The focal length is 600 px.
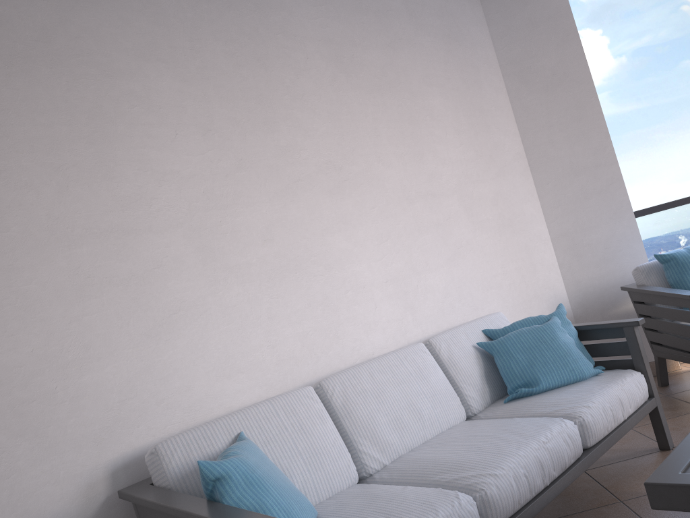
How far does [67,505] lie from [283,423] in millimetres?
693

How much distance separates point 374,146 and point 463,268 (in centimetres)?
86

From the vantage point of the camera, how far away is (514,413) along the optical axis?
8.15 ft

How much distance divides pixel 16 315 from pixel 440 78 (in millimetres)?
2719

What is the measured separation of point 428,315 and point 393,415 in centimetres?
82

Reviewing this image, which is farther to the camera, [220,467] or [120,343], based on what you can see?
[120,343]

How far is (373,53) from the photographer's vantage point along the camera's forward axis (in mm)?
3248

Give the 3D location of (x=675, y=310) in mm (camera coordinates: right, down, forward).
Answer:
(1808, 282, 3269)

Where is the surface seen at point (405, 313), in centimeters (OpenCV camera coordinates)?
(30, 27, 294)

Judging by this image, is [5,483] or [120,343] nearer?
[5,483]

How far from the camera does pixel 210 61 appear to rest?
250cm

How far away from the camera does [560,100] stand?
412 centimetres

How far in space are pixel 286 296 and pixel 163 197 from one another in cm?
63

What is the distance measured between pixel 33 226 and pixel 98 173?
0.97 feet

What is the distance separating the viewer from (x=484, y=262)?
3.49 meters

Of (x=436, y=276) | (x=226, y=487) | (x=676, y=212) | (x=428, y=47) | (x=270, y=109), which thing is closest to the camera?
(x=226, y=487)

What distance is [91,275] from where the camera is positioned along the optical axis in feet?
6.48

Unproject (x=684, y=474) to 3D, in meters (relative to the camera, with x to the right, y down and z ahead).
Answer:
(0.74, 0.47, 1.30)

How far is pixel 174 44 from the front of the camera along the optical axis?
240 cm

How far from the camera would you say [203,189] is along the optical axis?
7.66ft

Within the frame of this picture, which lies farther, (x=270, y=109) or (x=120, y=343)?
(x=270, y=109)

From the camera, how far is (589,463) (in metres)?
2.21

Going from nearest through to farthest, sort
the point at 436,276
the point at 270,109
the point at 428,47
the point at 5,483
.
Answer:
the point at 5,483, the point at 270,109, the point at 436,276, the point at 428,47
